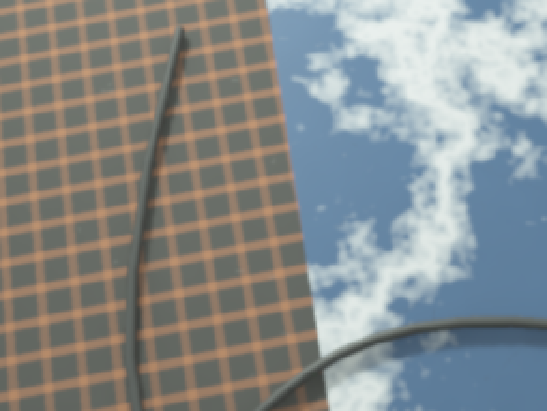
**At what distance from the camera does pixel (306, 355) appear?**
Approx. 37.8 centimetres.

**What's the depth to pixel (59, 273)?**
Approx. 41.0 centimetres.

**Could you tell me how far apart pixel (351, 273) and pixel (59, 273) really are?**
Approx. 15.4 centimetres.

